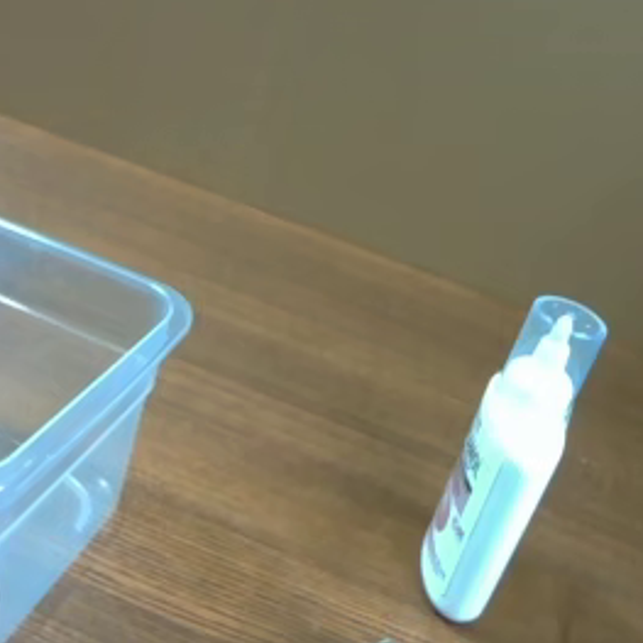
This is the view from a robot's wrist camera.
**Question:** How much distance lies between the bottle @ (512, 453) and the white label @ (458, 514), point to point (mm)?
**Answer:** I get 45 millimetres.

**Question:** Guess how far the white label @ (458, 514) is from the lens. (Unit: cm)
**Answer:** 32.3 centimetres.

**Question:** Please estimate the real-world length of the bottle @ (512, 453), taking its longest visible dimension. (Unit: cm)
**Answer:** Somewhere around 14.1 centimetres.

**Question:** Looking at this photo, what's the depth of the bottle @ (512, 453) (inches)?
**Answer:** Roughly 11.6 inches.

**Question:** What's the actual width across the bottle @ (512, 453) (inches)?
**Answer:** Roughly 1.4 inches.

